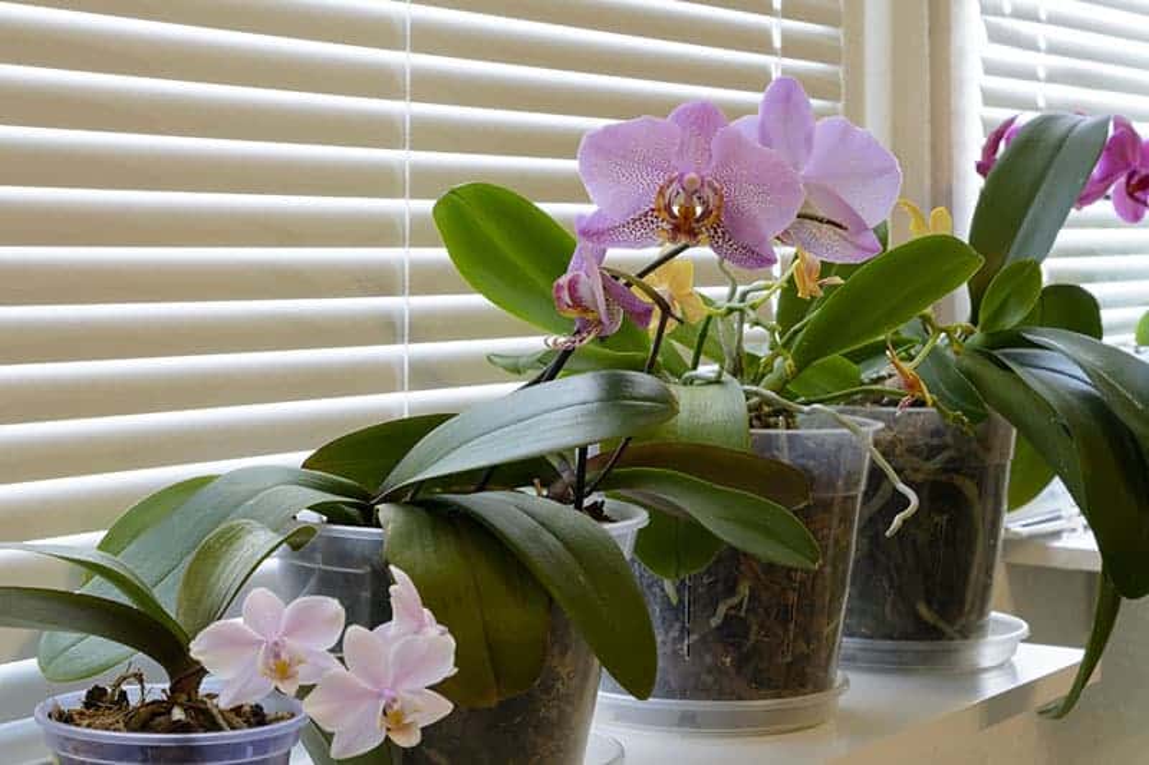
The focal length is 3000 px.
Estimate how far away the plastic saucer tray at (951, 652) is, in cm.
156.8
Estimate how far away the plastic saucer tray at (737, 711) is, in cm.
141.0
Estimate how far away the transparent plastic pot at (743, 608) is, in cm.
140.6
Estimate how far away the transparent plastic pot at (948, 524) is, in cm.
154.8
